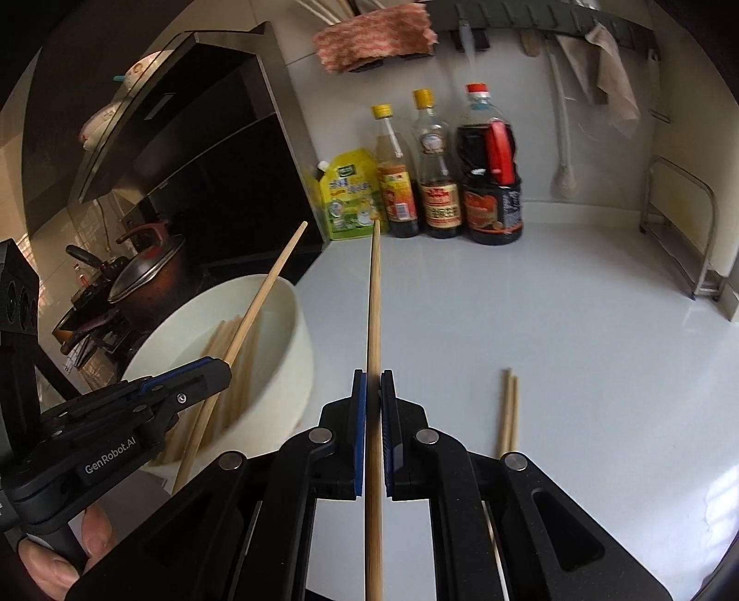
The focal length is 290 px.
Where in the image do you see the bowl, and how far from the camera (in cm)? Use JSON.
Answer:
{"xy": [295, 333], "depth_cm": 24.2}

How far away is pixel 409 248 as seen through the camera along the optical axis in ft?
1.55

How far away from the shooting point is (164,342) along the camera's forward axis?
1.147 ft

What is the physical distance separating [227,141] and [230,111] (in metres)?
0.07

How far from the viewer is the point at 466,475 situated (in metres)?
0.06

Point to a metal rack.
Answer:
(683, 230)

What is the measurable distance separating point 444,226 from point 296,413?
0.37 m

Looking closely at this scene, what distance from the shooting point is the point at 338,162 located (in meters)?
0.51

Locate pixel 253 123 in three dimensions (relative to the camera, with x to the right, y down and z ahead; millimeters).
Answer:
(-219, -360, 410)

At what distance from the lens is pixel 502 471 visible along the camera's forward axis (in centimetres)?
6.4

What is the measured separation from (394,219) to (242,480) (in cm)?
48.7

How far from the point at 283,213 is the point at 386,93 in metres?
0.31

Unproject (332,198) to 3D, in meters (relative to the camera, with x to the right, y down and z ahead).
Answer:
(-0.078, -0.238, 0.540)

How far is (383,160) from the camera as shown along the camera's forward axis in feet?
1.40

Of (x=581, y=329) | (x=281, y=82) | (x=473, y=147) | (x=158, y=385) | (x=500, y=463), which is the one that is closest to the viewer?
(x=500, y=463)

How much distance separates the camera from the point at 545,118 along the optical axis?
0.33 m

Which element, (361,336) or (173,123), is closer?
(361,336)

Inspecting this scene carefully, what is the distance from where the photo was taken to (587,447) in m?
0.17

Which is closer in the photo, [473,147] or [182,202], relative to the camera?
[473,147]
